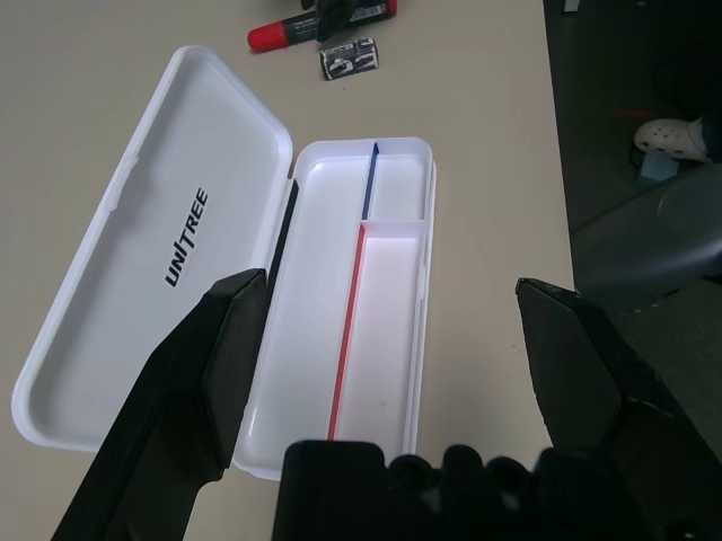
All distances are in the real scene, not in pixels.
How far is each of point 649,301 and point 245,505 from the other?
0.391 m

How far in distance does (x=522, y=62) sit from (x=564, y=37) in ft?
4.278

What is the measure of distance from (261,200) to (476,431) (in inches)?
6.69

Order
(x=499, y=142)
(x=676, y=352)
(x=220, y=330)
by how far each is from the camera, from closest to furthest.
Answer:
(x=220, y=330) < (x=499, y=142) < (x=676, y=352)

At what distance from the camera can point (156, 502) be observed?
0.071 m

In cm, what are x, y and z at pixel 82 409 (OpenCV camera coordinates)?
(-10.4, 5.1, 16.5)

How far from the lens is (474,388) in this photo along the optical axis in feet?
0.684

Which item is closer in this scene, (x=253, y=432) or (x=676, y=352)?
(x=253, y=432)

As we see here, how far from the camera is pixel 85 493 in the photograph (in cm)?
6.2

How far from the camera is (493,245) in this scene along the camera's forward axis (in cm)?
24.1

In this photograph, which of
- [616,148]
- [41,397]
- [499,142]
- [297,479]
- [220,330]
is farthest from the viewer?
[616,148]

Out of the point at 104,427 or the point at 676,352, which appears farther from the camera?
the point at 676,352

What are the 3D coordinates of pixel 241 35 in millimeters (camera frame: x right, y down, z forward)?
(-104, -208, 385)

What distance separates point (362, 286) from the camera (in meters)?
0.243

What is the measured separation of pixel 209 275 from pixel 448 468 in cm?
18.7

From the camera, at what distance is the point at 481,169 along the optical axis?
26.7 cm

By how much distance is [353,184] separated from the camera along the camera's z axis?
27.5 centimetres

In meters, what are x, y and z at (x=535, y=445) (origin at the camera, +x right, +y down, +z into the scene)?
(0.075, 0.075, 0.192)

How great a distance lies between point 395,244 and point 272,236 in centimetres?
7.1

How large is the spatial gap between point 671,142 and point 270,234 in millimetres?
1159

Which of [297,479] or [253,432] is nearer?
[297,479]

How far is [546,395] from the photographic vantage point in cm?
10.1

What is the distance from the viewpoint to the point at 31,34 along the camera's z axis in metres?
0.460
